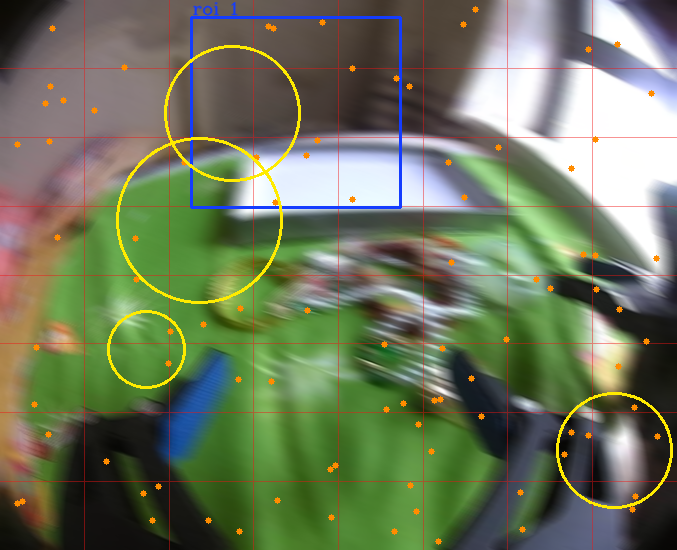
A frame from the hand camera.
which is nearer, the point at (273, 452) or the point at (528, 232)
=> The point at (273, 452).
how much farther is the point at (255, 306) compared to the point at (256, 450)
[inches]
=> 2.6 inches.
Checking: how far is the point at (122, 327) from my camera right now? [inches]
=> 6.3 inches.
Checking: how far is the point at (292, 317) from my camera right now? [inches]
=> 7.3 inches.
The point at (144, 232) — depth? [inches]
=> 9.4 inches.
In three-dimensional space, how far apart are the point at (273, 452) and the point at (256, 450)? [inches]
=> 0.4 inches.
